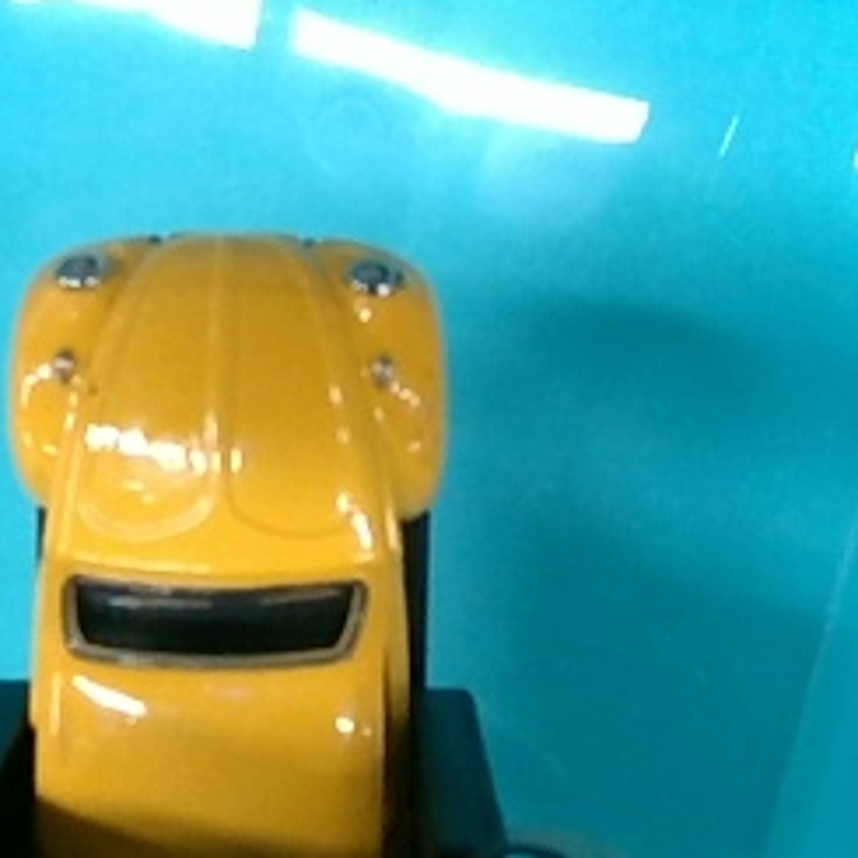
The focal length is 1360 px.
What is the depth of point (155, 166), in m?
0.275
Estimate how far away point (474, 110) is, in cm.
26.1
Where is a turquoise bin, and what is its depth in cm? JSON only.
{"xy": [831, 71], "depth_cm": 24.7}
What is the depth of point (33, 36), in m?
0.277
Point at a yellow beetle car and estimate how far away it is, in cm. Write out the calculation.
Location: (222, 397)
Edge pixels: (33, 675), (414, 675)
Apparent size = 414 − 33 = 381 px
True size ≈ 4.0 cm
Distance from the camera = focal length × true size / apparent size = 1360 × 4.0 / 381 = 14.3 cm
